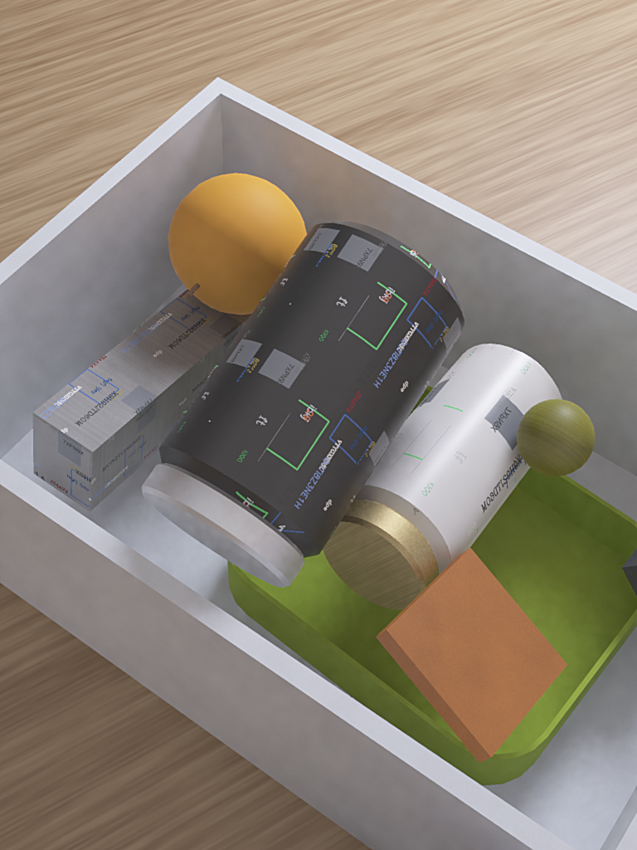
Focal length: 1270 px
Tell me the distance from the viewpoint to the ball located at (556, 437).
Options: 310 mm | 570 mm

570 mm

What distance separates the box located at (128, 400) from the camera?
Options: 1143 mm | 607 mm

607 mm

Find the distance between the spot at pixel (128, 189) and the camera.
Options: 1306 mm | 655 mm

655 mm

